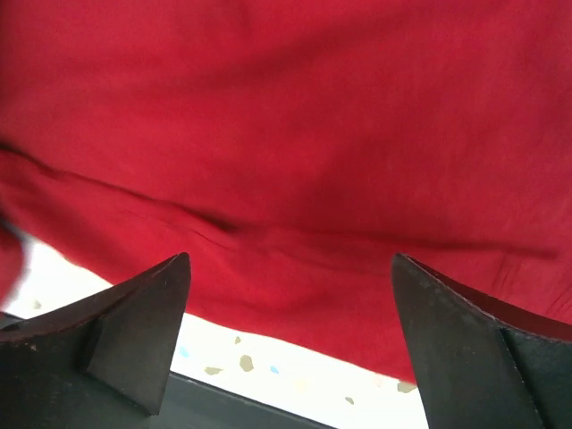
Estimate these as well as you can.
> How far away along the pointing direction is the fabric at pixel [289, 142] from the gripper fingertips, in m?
0.057 meters
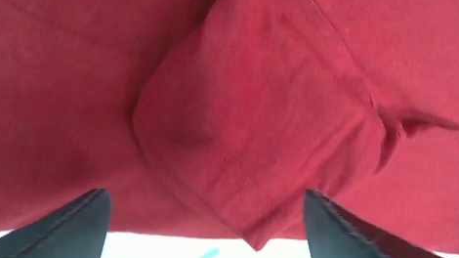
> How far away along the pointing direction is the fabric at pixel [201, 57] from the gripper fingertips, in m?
0.049 meters
